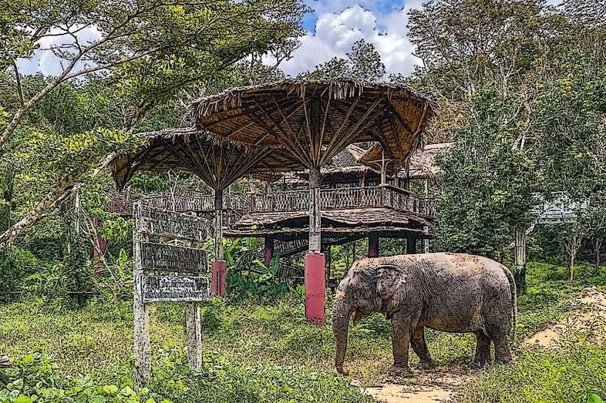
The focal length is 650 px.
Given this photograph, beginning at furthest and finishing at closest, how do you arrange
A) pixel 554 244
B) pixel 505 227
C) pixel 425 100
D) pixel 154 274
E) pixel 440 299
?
pixel 554 244 > pixel 505 227 > pixel 425 100 > pixel 440 299 > pixel 154 274

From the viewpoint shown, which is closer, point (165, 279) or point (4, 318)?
point (165, 279)

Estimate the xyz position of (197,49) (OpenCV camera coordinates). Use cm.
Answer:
(-227, -327, 1396)

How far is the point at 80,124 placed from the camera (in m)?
22.0

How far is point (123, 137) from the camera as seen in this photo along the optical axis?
1062cm

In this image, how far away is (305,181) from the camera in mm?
28938

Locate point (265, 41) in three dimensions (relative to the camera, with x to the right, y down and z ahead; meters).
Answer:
(-1.04, -4.46, 18.09)

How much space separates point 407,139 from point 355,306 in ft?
27.7

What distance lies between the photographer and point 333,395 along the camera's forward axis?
24.9 feet

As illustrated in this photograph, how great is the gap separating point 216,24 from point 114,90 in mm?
4645

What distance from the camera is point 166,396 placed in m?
6.32

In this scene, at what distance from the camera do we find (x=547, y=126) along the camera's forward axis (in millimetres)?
21828

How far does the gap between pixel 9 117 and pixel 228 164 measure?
9.56 metres

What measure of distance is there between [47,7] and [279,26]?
942 cm

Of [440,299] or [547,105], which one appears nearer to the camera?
[440,299]

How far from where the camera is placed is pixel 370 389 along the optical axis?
995 cm

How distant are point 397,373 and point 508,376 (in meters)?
2.51

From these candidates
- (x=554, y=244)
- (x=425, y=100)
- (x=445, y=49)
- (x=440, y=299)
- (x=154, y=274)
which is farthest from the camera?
(x=445, y=49)

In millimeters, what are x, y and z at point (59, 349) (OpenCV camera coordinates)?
(-4648, 2828, 12383)

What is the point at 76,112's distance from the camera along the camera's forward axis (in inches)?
862

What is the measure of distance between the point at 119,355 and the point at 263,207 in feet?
38.2

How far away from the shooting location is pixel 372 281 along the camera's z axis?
11.6 m

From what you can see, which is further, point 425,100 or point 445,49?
point 445,49
